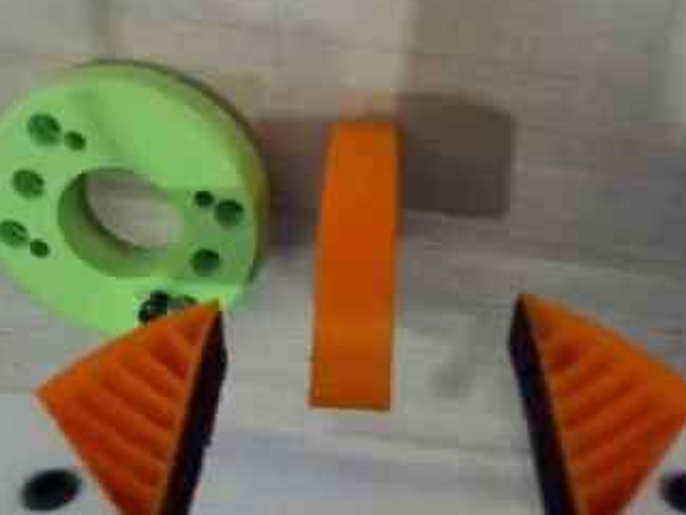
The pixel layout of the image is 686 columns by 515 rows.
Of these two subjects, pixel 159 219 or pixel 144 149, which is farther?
pixel 159 219

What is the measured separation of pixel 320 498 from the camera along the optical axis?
321 millimetres

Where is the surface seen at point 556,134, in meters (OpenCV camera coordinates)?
(0.065, -0.037, 0.240)

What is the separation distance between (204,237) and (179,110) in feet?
0.131

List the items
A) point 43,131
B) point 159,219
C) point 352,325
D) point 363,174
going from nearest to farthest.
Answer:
point 352,325, point 363,174, point 43,131, point 159,219

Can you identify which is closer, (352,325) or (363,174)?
(352,325)

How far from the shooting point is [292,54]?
0.232 meters

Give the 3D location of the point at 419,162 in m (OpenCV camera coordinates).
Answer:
(0.024, -0.030, 0.246)

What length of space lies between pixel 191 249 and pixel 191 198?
18mm

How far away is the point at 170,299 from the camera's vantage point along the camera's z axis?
25.4 centimetres

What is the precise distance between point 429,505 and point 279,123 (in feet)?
0.565

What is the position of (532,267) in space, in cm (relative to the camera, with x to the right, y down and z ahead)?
(6.4, 0.3, 26.3)

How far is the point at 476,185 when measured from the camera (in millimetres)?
249

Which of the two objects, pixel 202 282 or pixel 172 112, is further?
pixel 202 282

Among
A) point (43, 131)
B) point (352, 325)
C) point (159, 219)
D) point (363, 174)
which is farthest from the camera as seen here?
point (159, 219)

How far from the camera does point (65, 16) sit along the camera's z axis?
9.09 inches

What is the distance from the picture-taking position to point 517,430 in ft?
0.977

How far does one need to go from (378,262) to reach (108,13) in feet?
0.369

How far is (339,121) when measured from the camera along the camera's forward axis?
24.1cm

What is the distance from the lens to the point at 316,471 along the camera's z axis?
1.030ft

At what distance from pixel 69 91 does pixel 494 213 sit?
0.436ft

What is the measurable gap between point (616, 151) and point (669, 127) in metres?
0.017

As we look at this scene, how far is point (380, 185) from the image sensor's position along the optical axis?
8.05 inches
